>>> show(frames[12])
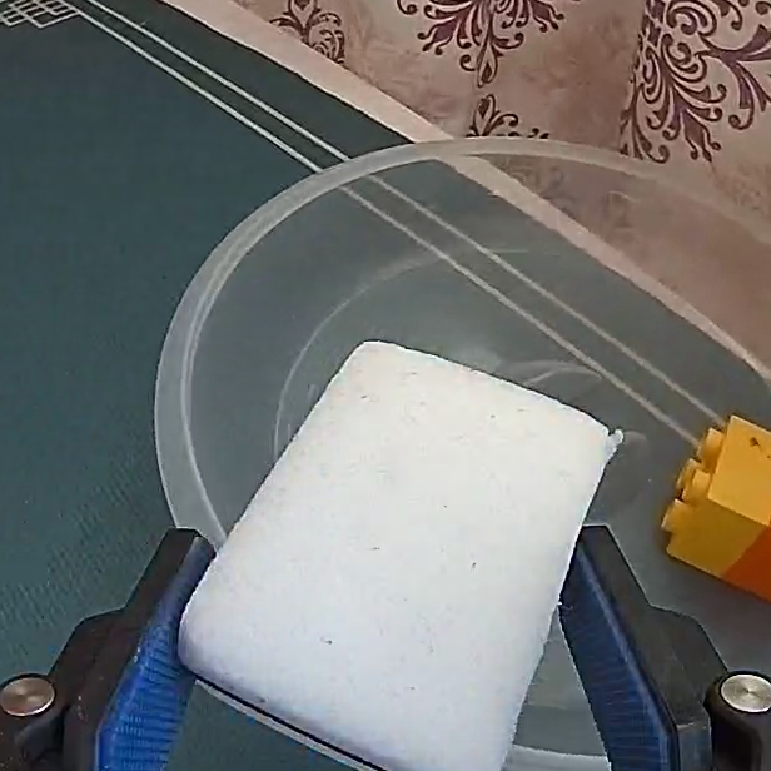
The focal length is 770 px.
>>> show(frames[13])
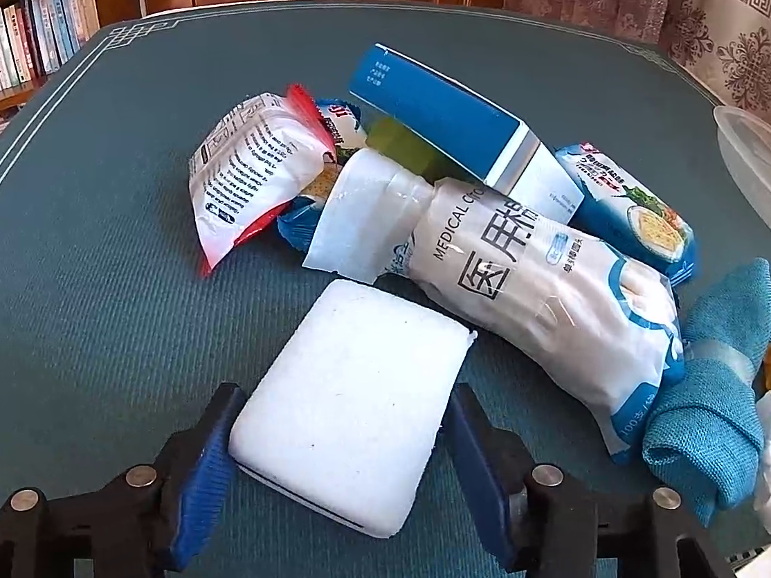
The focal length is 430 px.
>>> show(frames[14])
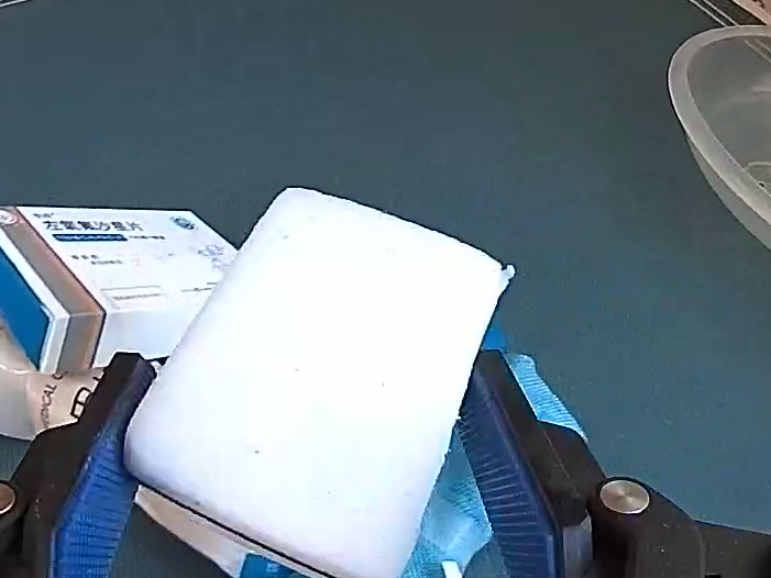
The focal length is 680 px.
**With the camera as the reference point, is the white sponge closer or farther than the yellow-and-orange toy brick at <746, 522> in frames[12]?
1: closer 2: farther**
1

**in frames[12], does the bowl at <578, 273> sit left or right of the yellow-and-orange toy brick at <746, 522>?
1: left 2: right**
1

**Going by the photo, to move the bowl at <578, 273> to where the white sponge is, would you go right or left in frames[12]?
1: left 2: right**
1

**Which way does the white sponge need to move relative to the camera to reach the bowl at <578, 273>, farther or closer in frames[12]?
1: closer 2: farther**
2

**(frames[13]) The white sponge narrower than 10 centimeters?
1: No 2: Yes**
2

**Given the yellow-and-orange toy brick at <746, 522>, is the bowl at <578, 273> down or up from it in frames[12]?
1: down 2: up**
2

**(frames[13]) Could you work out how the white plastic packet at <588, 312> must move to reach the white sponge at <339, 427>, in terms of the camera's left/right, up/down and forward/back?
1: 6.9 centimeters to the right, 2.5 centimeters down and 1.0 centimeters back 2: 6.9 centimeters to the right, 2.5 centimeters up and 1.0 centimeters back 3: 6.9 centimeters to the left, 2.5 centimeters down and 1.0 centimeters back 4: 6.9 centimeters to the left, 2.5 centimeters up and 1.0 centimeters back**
3

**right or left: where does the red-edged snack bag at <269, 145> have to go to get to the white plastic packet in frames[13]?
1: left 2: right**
2

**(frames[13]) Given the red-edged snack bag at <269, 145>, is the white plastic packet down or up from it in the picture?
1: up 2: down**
2

